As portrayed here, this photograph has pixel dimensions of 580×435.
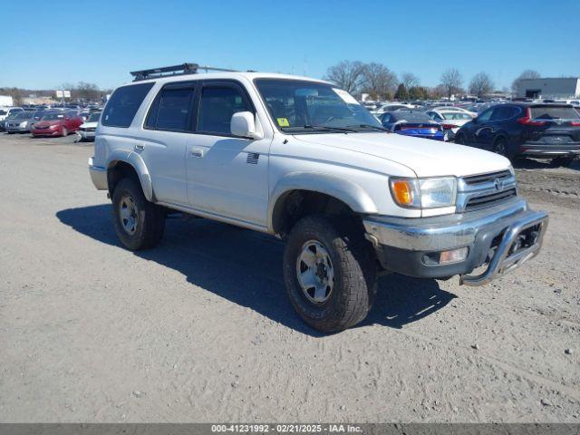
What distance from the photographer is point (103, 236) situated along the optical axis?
21.6 feet

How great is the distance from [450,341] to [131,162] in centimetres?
391

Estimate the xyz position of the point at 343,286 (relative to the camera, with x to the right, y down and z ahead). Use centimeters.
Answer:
(39, 51, 354)

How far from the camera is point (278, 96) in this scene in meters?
4.52

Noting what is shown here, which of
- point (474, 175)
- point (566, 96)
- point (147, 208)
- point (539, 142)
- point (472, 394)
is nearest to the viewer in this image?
point (472, 394)

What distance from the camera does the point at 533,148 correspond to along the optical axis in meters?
12.1

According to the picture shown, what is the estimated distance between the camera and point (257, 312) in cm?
418

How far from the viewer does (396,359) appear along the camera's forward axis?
11.2 ft

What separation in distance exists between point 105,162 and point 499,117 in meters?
11.0

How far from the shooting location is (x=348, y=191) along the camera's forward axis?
3.46 metres

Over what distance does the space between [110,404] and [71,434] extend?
0.92 ft

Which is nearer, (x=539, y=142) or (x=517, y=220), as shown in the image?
(x=517, y=220)

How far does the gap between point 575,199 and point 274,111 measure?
6877 millimetres

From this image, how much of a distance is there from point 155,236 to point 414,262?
3.51m

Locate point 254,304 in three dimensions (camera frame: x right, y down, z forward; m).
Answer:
(-0.32, 0.78, 4.33)

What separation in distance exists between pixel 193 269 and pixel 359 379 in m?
2.58

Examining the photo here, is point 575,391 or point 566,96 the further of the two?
point 566,96

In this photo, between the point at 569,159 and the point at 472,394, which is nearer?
the point at 472,394

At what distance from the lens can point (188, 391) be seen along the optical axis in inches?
121

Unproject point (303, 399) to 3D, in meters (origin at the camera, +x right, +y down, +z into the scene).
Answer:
(0.08, 1.12, 2.99)

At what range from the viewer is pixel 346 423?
9.10 feet

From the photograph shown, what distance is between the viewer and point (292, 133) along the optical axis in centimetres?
416

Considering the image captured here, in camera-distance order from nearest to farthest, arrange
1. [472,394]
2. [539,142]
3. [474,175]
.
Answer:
1. [472,394]
2. [474,175]
3. [539,142]
